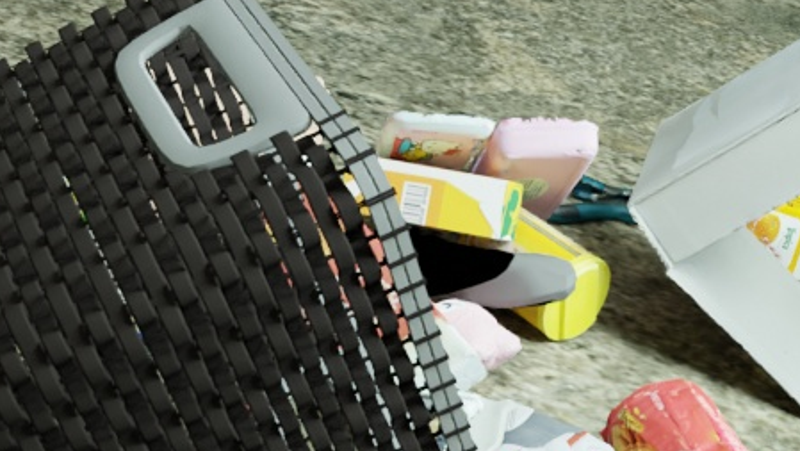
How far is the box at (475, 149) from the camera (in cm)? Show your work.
Edge pixels: (378, 145), (595, 159)
Actual size ≈ 16.1 cm
Size in the image = sqrt((595 - 378)^2 + (159 - 145)^2) = 217 px
Focal length ≈ 1630 px
Distance from the camera = focal length * actual size / size in the image = 1630 * 16.1 / 217 = 120.9 cm
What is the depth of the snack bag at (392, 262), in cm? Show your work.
Edge pixels: (281, 138), (460, 395)
Actual size ≈ 20.5 cm
Size in the image = sqrt((460 - 281)^2 + (395 - 138)^2) = 313 px
Distance from the camera = focal length * actual size / size in the image = 1630 * 20.5 / 313 = 106.8 cm
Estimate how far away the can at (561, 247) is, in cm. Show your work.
Edge pixels: (549, 223), (549, 341)
Actual size ≈ 8.6 cm
Size in the image = 341 - 223 = 118 px
Distance from the camera = focal length * actual size / size in the image = 1630 * 8.6 / 118 = 118.8 cm
